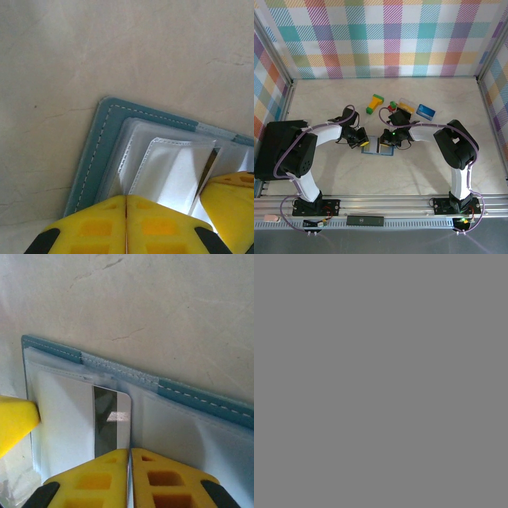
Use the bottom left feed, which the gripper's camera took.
> Give me the side offset to the still-sleeved card @ (83, 418), measured from the fingertips.
A. left by 1 inch B. right by 1 inch
A
> The pale grey card @ (73, 423): left or right of the hand?
A. left B. right
A
> Compute the distance along the gripper's forward axis from the finger tips to the pale grey card @ (73, 423). [inches] No need to be exact.
1 inch
